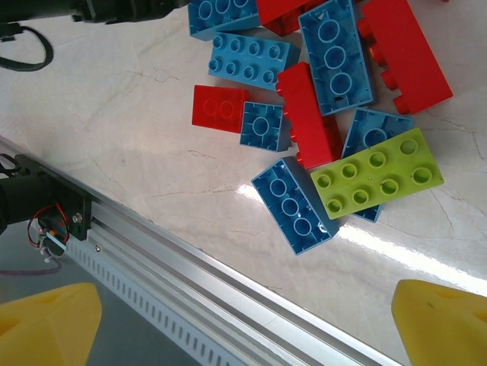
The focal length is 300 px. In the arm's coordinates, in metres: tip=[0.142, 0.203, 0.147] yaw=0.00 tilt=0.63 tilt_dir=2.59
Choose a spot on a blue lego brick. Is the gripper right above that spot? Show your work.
Blue lego brick: at (284, 187)
Going straight down, the gripper lands at: (335, 219)
Offset right in the picture ≈ -0.043 m
Offset up in the picture ≈ 0.014 m
Picture right, in the arm's axes = (cos(yaw), sin(yaw)) = (cos(0.00), sin(0.00)) = (1.000, 0.000)
Picture up, in the arm's axes = (-sin(yaw), cos(yaw)) = (0.000, 1.000)
Move = offset right × picture right + offset up × picture up = -0.043 × (1.000, 0.000) + 0.014 × (0.000, 1.000) = (-0.043, 0.014) m
Goal = tip + move = (0.142, 0.203) + (-0.043, 0.014) = (0.099, 0.217) m
Length of the move = √((-0.043)² + 0.014²) = 0.045 m
Lined up (within 0.02 m)? 0.045 ≥ 0.02, so no
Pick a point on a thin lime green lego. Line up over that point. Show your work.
Thin lime green lego: at (398, 168)
Going straight down, the gripper lands at: (335, 219)
Offset right in the picture ≈ 0.032 m
Offset up in the picture ≈ 0.033 m
Picture right, in the arm's axes = (cos(yaw), sin(yaw)) = (cos(0.00), sin(0.00)) = (1.000, 0.000)
Picture up, in the arm's axes = (-sin(yaw), cos(yaw)) = (0.000, 1.000)
Move = offset right × picture right + offset up × picture up = 0.032 × (1.000, 0.000) + 0.033 × (0.000, 1.000) = (0.032, 0.033) m
Goal = tip + move = (0.142, 0.203) + (0.032, 0.033) = (0.174, 0.236) m
Length of the move = √(0.032² + 0.033²) = 0.046 m
Already lined up (within 0.02 m)? 0.046 ≥ 0.02, so no
